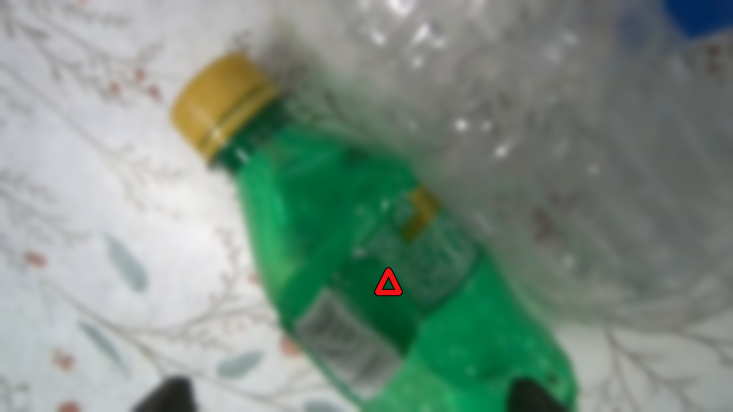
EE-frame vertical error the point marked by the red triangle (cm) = up: 1.9
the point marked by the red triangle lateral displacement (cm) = right: 1.2
